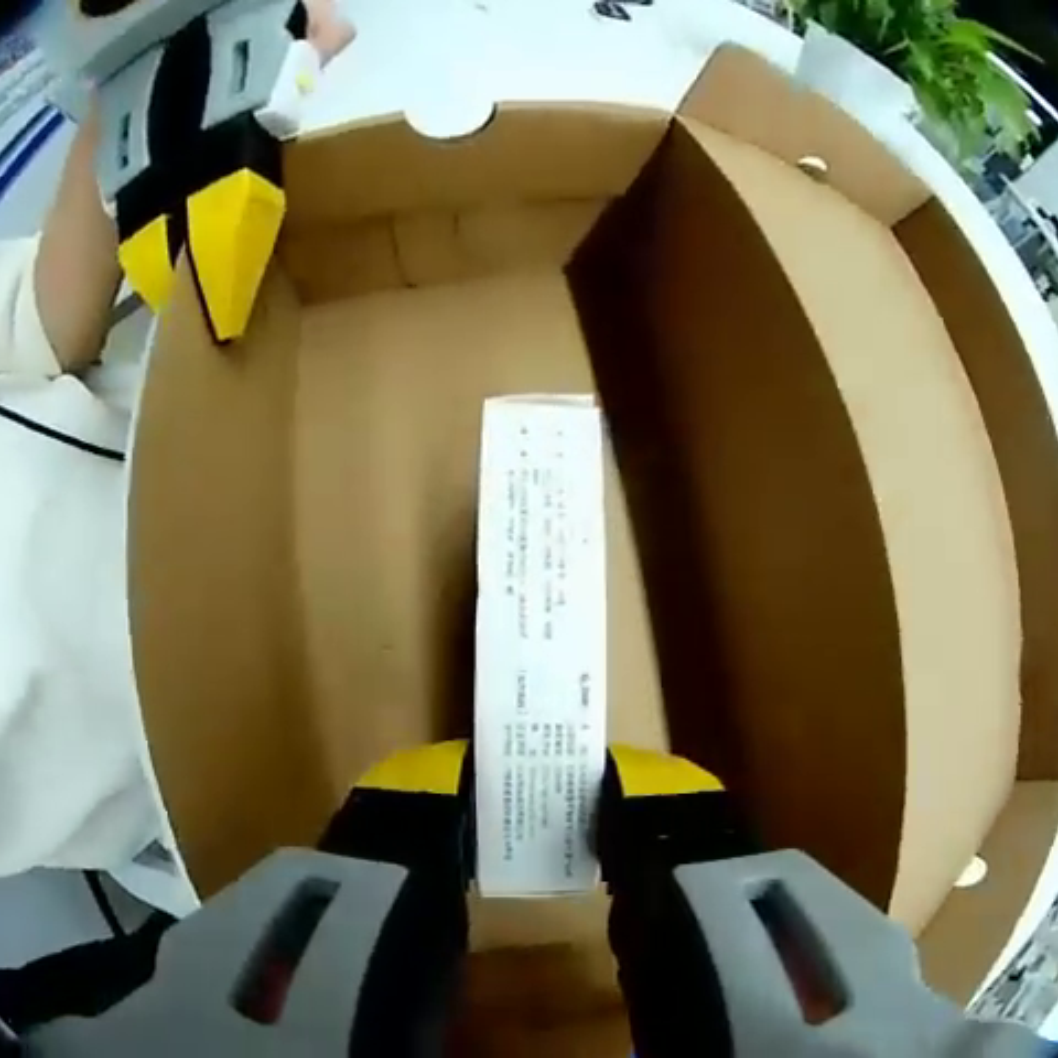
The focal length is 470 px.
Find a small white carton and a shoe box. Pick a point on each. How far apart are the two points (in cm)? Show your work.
Small white carton: pixel (536, 618), depth ~ 9.5 cm
Shoe box: pixel (219, 574), depth ~ 10.6 cm
Offset across the image ~ 8.5 cm
Depth offset = 10.6 - 9.5 = 1.1 cm
Distance = sqrt(offset across the image**2 + depth offset**2) = sqrt(8.5**2 + 1.1**2) = 8.6 cm
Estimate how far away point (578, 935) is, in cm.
13.4
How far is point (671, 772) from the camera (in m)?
0.087
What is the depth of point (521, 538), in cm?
9.9
